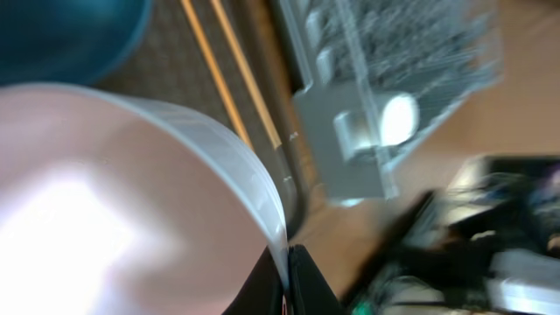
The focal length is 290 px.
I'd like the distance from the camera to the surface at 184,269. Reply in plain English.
The surface at 184,269 is at a depth of 0.116 m.
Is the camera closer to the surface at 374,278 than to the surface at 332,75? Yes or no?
No
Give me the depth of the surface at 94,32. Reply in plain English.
Along the camera's viewing axis, the surface at 94,32 is 0.207 m out.
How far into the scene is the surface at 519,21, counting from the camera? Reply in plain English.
The z-distance from the camera to the surface at 519,21 is 0.704 m.
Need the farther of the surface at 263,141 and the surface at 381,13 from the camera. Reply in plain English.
Given the surface at 263,141 and the surface at 381,13, the farther one from the lens is the surface at 381,13.
